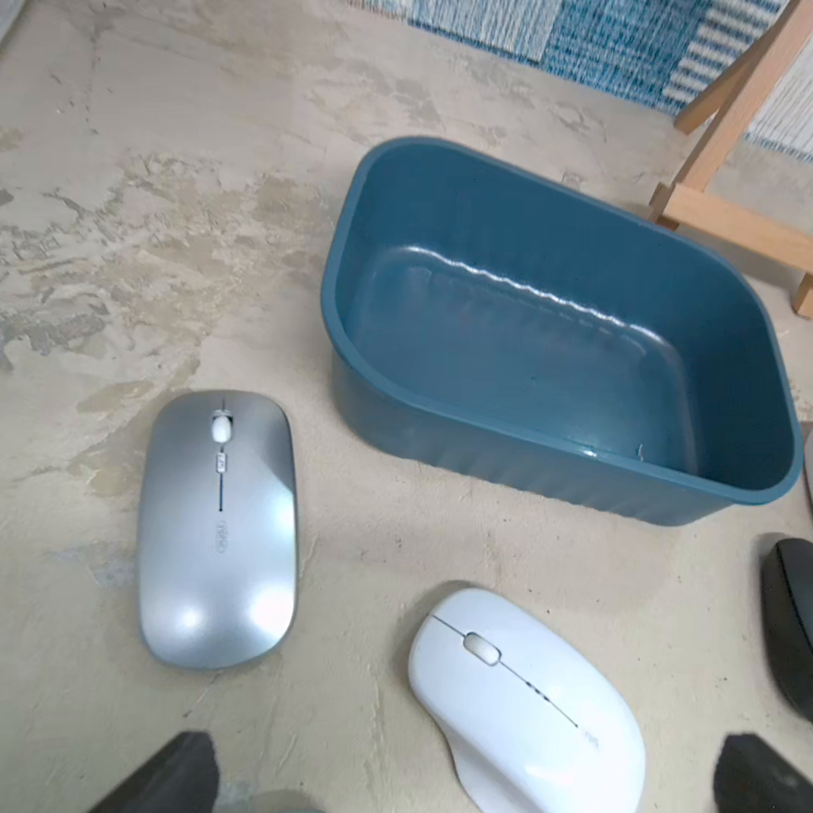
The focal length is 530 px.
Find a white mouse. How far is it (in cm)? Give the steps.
Pixel: (536, 722)
Opposite edges: (464, 787), (588, 662)
Apparent size = sqrt((588 - 464)^2 + (787 - 662)^2) = 176 px
Real size: about 6.6 cm
Distance from the camera = focal length * real size / apparent size = 530 * 6.6 / 176 = 19.9 cm
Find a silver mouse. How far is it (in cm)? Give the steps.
Pixel: (216, 533)
Opposite edges: (217, 391), (217, 668)
Apparent size = 668 - 391 = 277 px
Real size: about 10.6 cm
Distance from the camera = focal length * real size / apparent size = 530 * 10.6 / 277 = 20.3 cm
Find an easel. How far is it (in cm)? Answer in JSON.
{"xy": [736, 96], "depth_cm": 34.3}
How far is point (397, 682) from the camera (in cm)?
21.4
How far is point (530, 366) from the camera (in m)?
0.31
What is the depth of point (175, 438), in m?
0.21
